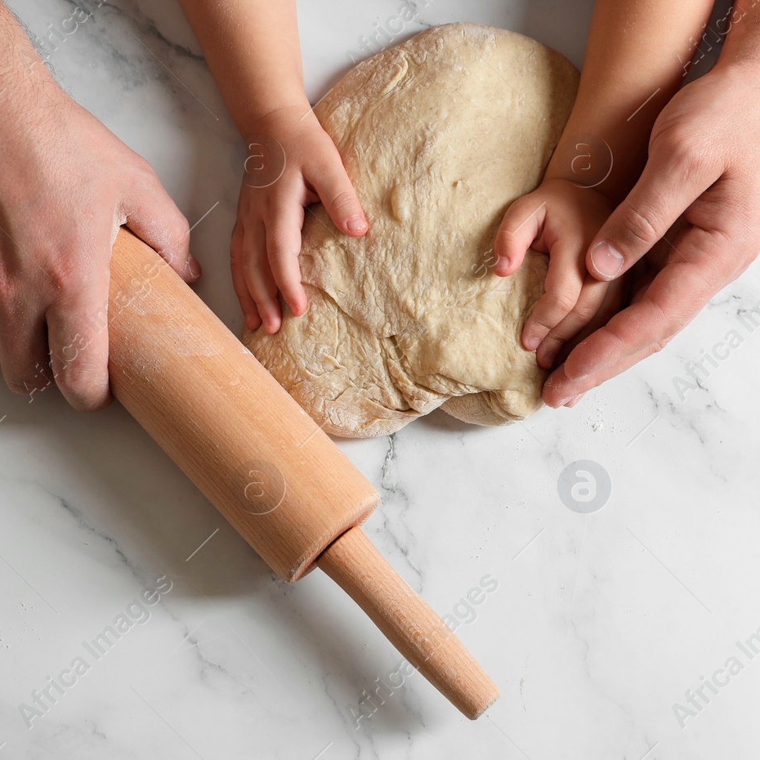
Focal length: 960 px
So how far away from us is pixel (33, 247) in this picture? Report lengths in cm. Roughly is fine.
The camera is 40 cm from pixel (33, 247).
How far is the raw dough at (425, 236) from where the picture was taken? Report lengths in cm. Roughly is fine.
Depth: 45 cm.
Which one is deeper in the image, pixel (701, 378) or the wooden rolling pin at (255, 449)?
Pixel (701, 378), I'd say.
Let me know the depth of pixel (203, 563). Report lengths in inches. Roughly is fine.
I'd say 19 in.
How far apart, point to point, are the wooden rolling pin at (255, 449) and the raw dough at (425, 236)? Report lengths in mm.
Around 125 mm, point to point.
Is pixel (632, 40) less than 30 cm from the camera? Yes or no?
no
